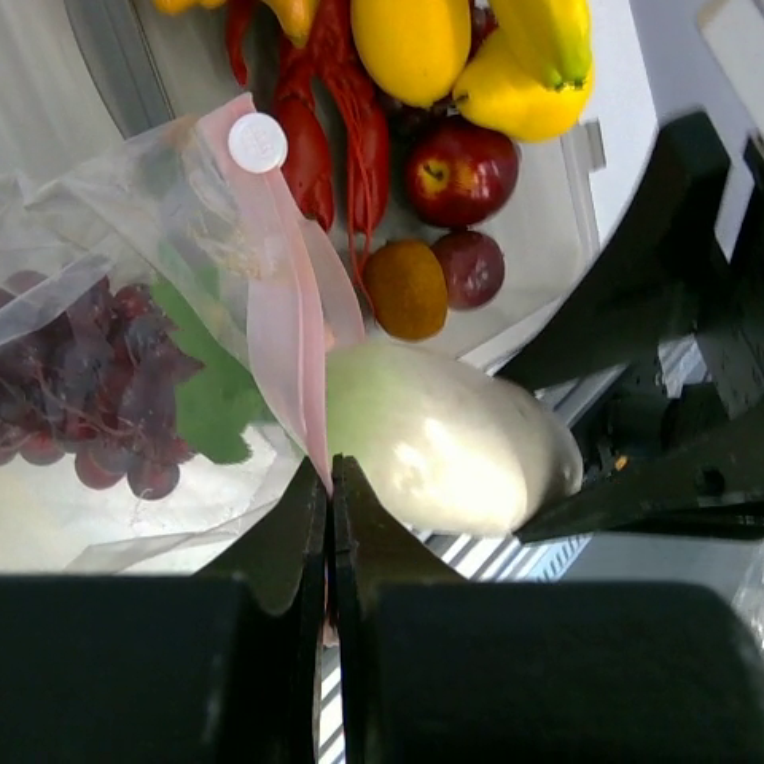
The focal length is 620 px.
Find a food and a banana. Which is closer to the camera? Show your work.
Food: at (462, 166), depth ~ 40.1 cm
Banana: at (548, 32), depth ~ 31.0 cm
Compare the depths: 31.0 < 40.1
Closer to the camera: banana
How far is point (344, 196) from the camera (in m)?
0.420
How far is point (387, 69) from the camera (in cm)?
36.0
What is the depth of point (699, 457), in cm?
16.0
